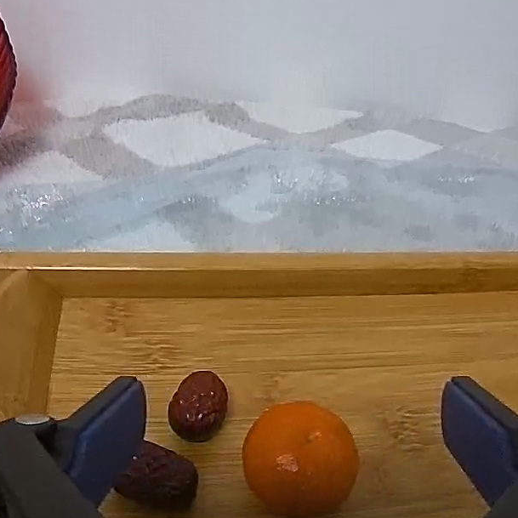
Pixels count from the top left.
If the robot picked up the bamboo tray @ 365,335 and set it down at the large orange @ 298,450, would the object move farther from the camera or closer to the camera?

closer

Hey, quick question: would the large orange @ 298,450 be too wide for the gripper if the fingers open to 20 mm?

yep

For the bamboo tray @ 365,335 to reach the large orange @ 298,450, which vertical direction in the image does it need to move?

down

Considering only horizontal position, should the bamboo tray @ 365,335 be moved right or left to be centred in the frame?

left

